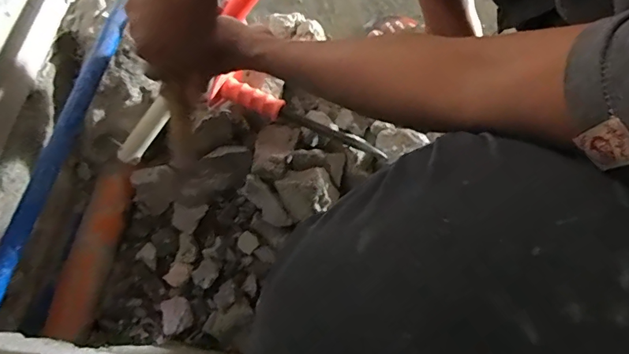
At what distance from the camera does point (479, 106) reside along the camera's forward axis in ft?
0.778

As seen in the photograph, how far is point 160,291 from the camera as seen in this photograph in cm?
55.7

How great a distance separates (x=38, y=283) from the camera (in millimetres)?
518

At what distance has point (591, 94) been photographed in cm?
17.0

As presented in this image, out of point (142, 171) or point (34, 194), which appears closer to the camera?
point (34, 194)

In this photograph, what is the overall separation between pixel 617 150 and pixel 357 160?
412 millimetres

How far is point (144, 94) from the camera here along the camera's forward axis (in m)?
0.552

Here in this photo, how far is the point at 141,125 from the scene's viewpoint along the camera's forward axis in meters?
0.519

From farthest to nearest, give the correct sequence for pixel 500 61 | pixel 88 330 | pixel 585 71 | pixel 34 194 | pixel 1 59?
pixel 88 330, pixel 1 59, pixel 34 194, pixel 500 61, pixel 585 71

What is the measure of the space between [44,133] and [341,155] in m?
0.369

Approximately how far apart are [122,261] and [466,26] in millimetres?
539

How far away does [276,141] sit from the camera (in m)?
0.589

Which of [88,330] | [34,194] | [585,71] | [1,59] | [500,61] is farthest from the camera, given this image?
[88,330]

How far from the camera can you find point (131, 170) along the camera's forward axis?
0.572m

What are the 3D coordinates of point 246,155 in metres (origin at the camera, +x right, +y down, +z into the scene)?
(-0.094, -0.030, 0.573)

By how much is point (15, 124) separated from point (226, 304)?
32.0 centimetres

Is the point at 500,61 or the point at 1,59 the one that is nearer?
the point at 500,61

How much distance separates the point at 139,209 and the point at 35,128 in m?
0.167

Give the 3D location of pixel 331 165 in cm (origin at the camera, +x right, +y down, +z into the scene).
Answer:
(2.3, -1.6, 57.0)

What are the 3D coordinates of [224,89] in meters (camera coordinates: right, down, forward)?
(-0.124, -0.121, 0.575)

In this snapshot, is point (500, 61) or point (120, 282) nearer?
point (500, 61)

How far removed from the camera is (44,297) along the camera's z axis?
20.28 inches
